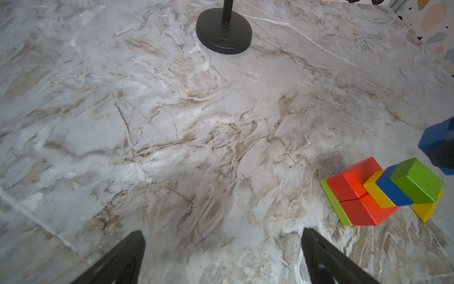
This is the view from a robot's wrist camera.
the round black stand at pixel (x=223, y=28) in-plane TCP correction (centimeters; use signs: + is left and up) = (-0.2, 14.5)
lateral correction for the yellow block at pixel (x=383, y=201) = right
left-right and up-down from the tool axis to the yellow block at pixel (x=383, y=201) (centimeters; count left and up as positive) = (-17.9, -4.0)
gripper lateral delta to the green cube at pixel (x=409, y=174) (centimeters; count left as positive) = -17.6
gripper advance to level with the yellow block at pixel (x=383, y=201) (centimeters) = 7.1
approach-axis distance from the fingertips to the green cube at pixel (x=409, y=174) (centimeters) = 6.2
